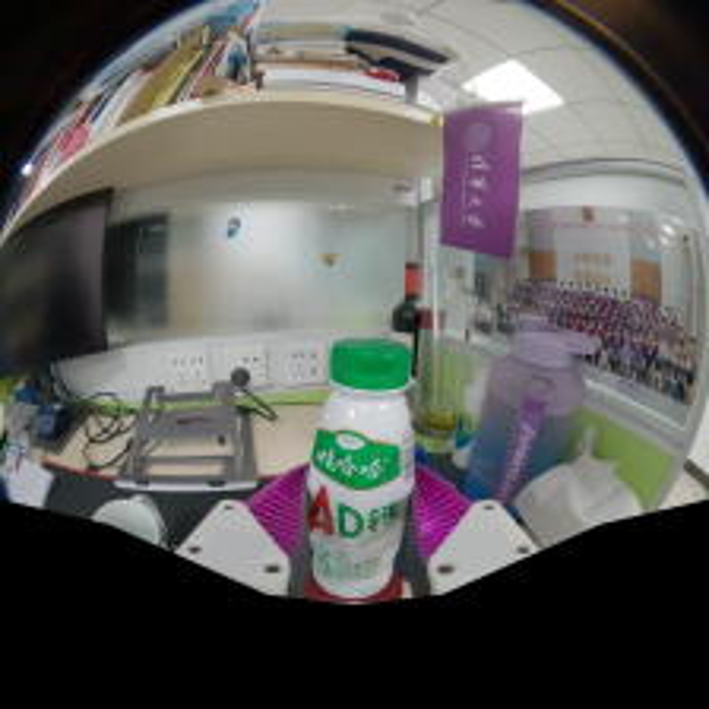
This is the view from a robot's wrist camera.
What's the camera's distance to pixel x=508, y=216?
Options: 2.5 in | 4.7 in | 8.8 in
8.8 in
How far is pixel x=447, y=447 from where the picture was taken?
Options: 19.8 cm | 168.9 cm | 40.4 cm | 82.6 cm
40.4 cm
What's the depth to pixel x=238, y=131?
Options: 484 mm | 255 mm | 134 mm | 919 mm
255 mm
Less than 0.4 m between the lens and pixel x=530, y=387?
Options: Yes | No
Yes
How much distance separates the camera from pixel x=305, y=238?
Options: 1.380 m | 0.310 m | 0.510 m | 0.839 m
0.510 m
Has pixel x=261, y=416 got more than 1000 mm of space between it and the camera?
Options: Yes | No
No
